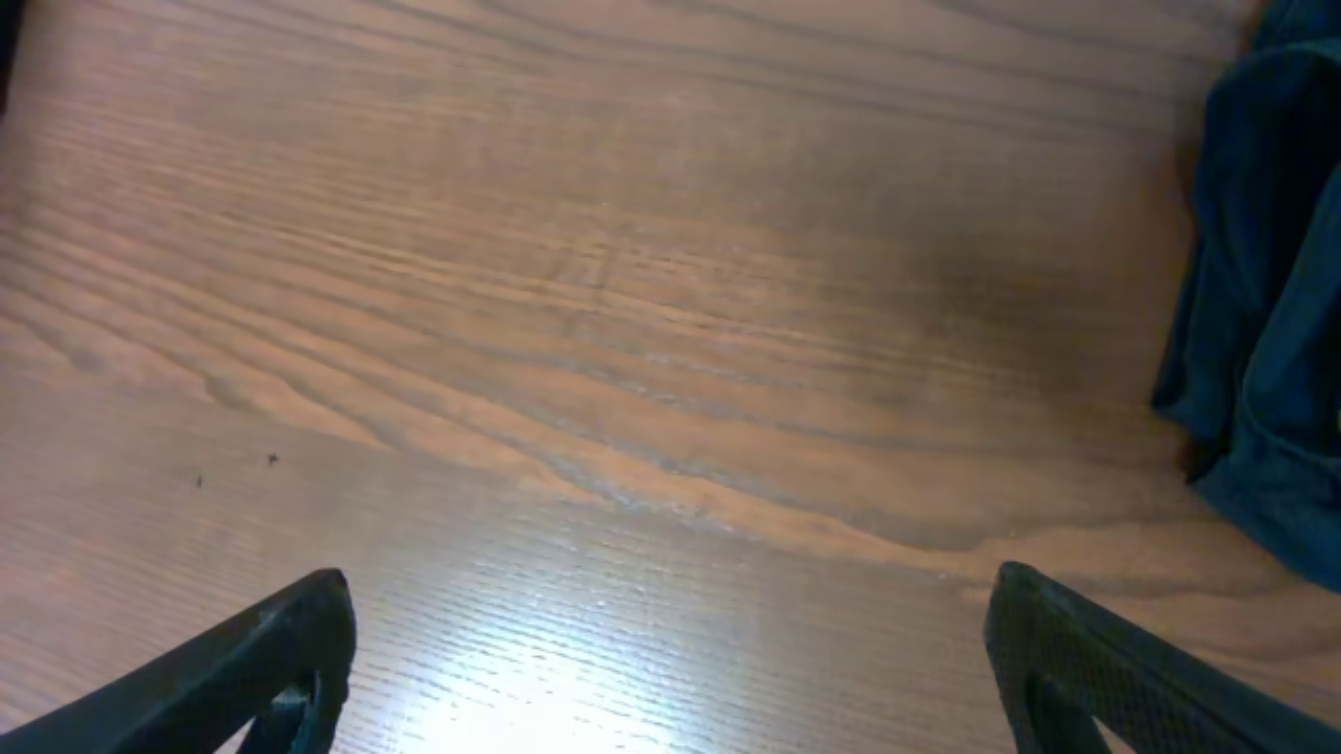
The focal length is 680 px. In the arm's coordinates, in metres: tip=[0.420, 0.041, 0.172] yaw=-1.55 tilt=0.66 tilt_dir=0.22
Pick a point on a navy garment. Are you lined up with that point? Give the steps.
Navy garment: pixel (1279, 315)
Spot straight below the gripper: (736, 560)
Offset right in the picture ≈ 0.188 m
Offset up in the picture ≈ 0.085 m
Picture right, in the arm's axes = (cos(yaw), sin(yaw)) = (cos(-1.55), sin(-1.55)) = (0.021, -1.000)
Picture up, in the arm's axes = (-sin(yaw), cos(yaw)) = (1.000, 0.021)
Move = offset right * picture right + offset up * picture up = 0.188 * (0.021, -1.000) + 0.085 * (1.000, 0.021) = (0.089, -0.186) m
Goal = tip + move = (0.420, 0.041) + (0.089, -0.186) = (0.509, -0.145) m
Length of the move = sqrt(0.089^2 + (-0.186)^2) = 0.206 m
Lined up (within 0.02 m)? 0.206 >= 0.02, so no
